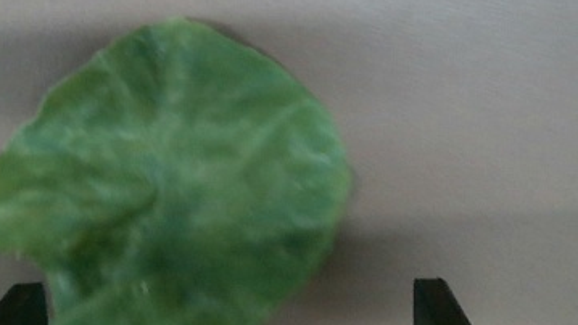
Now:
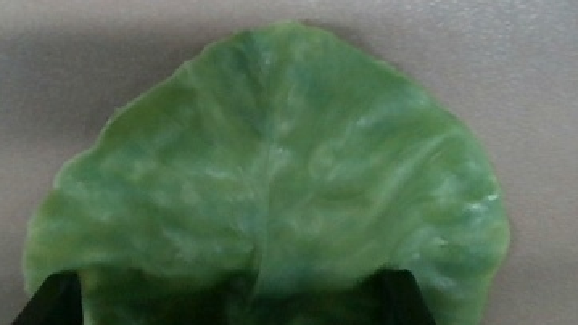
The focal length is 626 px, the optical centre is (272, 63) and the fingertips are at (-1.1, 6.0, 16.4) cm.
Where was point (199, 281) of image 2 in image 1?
[111, 215]
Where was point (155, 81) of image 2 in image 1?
[77, 66]
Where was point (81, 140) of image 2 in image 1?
[22, 109]
